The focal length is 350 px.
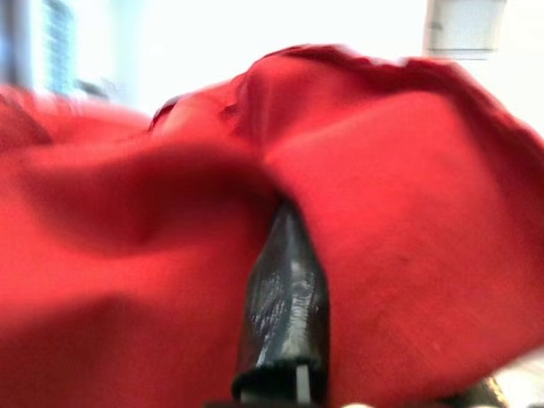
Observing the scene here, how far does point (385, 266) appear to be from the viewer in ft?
0.188

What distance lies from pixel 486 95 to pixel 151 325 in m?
0.077

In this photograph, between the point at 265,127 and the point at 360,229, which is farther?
the point at 265,127

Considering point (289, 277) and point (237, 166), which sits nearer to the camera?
point (289, 277)

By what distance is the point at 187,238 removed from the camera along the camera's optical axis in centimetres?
8.3

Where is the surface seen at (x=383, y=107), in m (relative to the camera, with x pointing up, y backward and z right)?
(0.021, -0.080, 0.027)

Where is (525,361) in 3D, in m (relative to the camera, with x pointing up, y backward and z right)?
(-0.028, -0.060, 0.045)

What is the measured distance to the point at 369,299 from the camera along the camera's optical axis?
0.186 feet

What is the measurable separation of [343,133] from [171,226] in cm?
4.6

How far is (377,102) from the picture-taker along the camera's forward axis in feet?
0.276

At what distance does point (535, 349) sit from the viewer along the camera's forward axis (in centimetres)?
5.9

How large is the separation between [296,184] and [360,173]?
13mm

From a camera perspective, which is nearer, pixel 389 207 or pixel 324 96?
pixel 389 207

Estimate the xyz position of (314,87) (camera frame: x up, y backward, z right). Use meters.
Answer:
(0.030, -0.092, 0.012)

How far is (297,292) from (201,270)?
3.0 cm

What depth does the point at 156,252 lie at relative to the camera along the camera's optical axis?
0.080m

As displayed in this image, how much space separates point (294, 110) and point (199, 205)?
35mm

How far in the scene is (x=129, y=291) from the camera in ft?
0.230

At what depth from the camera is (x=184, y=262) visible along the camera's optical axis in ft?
0.254

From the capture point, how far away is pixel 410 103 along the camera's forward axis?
7.6cm

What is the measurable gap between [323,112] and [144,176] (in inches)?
1.90
